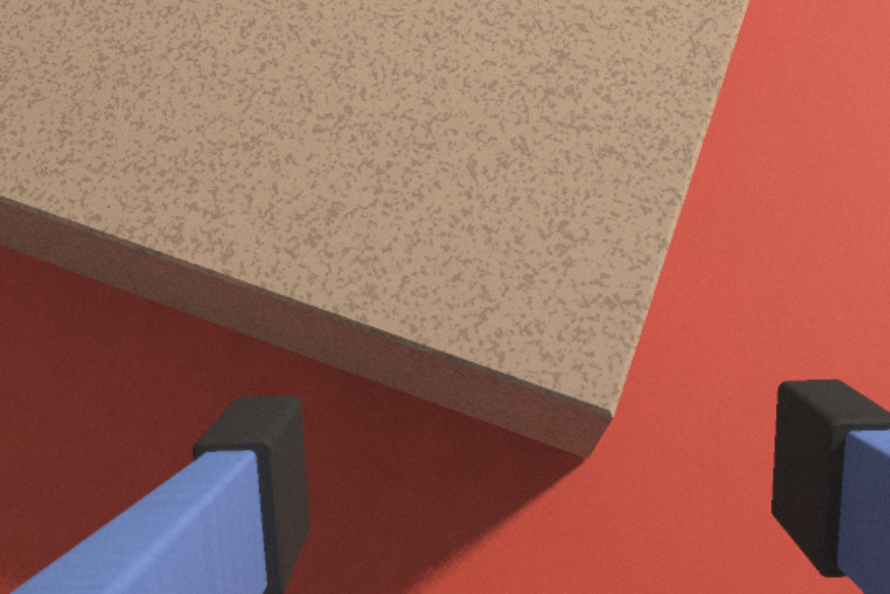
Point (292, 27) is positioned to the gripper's left.
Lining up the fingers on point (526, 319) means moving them 0 centimetres to the left and 2 centimetres up.
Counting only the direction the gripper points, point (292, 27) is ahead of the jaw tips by 3 centimetres.
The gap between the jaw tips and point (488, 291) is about 3 centimetres.
